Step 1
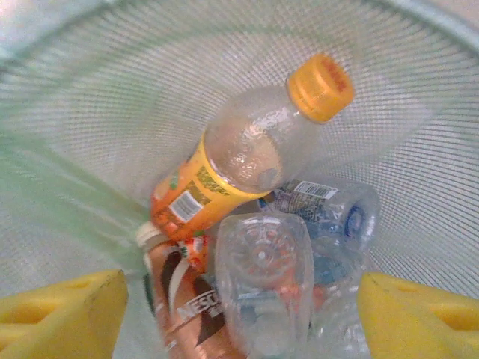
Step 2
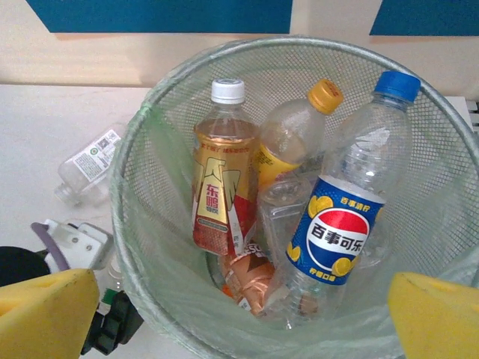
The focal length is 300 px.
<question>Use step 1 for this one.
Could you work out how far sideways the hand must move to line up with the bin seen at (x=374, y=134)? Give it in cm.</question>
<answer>7.4 to the right</answer>
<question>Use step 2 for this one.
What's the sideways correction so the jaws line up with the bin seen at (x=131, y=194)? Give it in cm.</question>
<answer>8.1 to the left</answer>
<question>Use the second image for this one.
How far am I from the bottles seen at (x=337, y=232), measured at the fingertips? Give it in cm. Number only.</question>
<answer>15.3</answer>
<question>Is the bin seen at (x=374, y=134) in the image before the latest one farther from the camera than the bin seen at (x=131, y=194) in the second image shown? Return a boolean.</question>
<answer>false</answer>
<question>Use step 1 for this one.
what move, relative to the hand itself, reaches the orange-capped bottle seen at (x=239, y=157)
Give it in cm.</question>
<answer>0.1 to the left / 0.8 up / 8.8 forward</answer>
